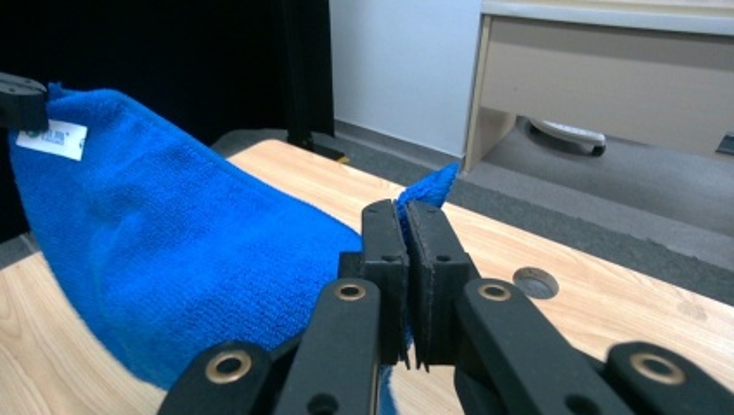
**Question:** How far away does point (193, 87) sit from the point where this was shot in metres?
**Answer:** 1.60

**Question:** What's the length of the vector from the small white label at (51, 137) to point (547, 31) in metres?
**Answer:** 1.45

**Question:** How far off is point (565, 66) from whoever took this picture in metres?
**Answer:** 1.30

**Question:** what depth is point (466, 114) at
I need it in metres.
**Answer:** 1.58

